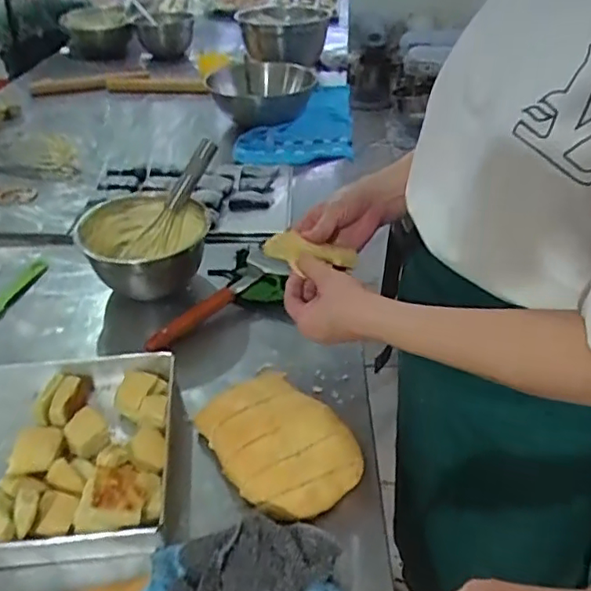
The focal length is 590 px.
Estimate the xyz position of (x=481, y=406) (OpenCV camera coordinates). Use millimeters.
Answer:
(186, 111, 590)

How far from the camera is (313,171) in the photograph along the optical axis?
116.2cm

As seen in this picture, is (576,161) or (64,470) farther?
(64,470)

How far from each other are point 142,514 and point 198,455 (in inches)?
4.17

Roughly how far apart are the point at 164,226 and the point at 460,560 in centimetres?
58.0

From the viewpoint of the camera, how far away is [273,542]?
1.573 feet

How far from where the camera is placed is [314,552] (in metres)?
0.485

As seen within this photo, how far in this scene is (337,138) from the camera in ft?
4.055

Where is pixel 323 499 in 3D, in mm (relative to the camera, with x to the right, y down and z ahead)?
(26, 189, 546)

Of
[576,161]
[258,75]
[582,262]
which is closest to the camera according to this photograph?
[576,161]

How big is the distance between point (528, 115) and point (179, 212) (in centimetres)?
50.1

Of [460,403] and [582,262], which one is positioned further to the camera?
[460,403]

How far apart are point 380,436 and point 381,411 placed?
0.216ft

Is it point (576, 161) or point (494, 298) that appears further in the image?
point (494, 298)

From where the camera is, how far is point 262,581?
1.494 ft

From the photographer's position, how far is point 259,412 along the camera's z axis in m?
0.597

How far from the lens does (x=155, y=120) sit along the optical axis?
4.908 feet

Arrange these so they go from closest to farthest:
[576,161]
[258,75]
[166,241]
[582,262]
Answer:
[576,161] → [582,262] → [166,241] → [258,75]

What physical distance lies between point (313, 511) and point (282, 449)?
0.063 meters

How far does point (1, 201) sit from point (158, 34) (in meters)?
0.926

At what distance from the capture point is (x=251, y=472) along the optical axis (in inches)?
21.77

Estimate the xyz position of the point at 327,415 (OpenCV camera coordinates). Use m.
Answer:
(0.032, 0.122, 0.598)

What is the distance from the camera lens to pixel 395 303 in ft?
1.747
